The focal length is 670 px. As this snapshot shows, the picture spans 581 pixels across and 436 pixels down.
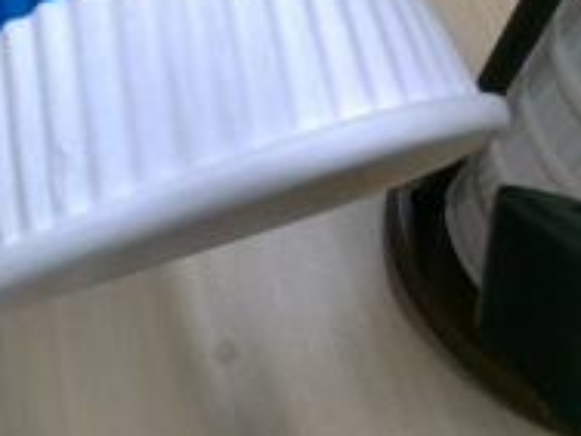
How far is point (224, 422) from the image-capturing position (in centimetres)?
16.6

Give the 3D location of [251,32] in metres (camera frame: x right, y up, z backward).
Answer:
(-0.004, 0.018, -0.065)

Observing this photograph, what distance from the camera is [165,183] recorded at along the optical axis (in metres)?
0.06

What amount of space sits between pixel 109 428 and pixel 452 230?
0.10 metres

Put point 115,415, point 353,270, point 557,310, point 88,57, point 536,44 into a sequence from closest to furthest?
point 88,57 → point 557,310 → point 536,44 → point 115,415 → point 353,270

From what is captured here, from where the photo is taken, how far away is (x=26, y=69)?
0.06 metres

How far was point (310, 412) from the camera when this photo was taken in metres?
0.17

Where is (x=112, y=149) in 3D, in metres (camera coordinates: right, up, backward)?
(-0.017, 0.006, -0.062)

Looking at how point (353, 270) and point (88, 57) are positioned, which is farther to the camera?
point (353, 270)

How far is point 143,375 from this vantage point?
16.8 cm

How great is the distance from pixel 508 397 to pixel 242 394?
0.204ft

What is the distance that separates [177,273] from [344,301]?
0.147ft

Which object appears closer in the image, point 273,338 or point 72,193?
point 72,193

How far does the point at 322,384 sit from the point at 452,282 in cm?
4.1

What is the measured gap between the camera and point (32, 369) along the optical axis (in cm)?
16.4

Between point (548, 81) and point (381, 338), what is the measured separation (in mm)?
76

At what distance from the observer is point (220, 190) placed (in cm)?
6.2

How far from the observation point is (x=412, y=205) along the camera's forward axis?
18.9cm

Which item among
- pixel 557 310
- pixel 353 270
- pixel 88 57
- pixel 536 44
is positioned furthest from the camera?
pixel 353 270

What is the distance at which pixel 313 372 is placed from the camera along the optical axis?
17.5 centimetres

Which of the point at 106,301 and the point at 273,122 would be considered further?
the point at 106,301

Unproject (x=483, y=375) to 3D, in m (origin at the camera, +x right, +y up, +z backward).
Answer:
(0.044, -0.037, -0.174)

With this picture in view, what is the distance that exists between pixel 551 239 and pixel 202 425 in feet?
0.35
